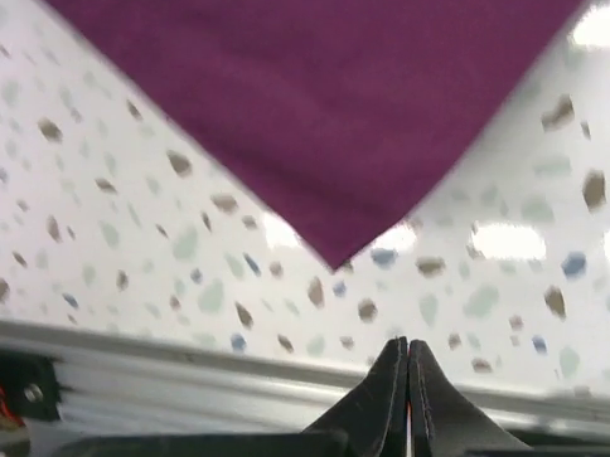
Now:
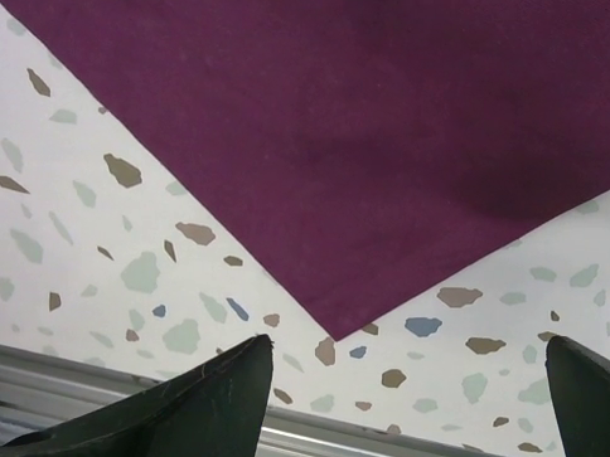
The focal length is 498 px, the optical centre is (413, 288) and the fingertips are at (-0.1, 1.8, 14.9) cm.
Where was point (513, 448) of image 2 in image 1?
[468, 366]
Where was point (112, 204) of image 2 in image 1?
[170, 190]
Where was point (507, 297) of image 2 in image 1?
[440, 219]
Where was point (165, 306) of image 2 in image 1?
[201, 271]
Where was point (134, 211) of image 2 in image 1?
[184, 194]
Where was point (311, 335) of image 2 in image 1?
[305, 278]
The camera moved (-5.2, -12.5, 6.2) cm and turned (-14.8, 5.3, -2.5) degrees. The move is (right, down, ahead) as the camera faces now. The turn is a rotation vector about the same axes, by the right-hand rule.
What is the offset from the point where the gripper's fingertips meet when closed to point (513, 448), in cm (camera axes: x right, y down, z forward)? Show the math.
Same point in image 1: (468, 366)
Lens distortion: small
Corrected for the turn = (468, 366) rotated by (14.8, -5.3, 2.5) degrees = (421, 238)
Parallax in y = 238 − 448 = -210 px
Pixels from centre = 238 − 288 = -50 px
Depth = (focal length × move down − pixels from centre × move ahead) ÷ parallax = (498 × (-12.5) − (-50) × 6.2) ÷ (-210) = (-6225 − (-310)) ÷ (-210) = -5915 ÷ (-210) = 28.2 cm
Right of the camera = (x − centre x) × depth ÷ focal length = (513 − 413) × 28.2 ÷ 498 = 5.7 cm
Down from the camera = (y − centre y) × depth ÷ focal length = (448 − 288) × 28.2 ÷ 498 = 9.1 cm
From the fingertips = (right, down, depth) − fingertips = (5.7, 9.1, 28.2) − (-0.1, 1.8, 14.9) = (5.8, 7.3, 13.3) cm
Would closing now pinch that exact spot? no
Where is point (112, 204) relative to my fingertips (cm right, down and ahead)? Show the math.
Same point in image 1: (170, 190)
Lens distortion: small
Corrected for the turn = (170, 190) rotated by (14.8, -5.3, 2.5) degrees = (91, 22)
Parallax in y = 22 − 204 = -182 px
Pixels from centre = 22 − 288 = -266 px
Depth = (focal length × move down − pixels from centre × move ahead) ÷ parallax = (498 × (-12.5) − (-266) × 6.2) ÷ (-182) = (-6225 − (-1649.2)) ÷ (-182) = -4575.8 ÷ (-182) = 25.1 cm
Right of the camera ≈ -15.4 cm
Down from the camera ≈ -4.3 cm
From the fingertips = (right, down, depth) − fingertips = (-15.4, -4.3, 25.1) − (-0.1, 1.8, 14.9) = (-15.3, -6.1, 10.2) cm
Would closing now pinch that exact spot? no
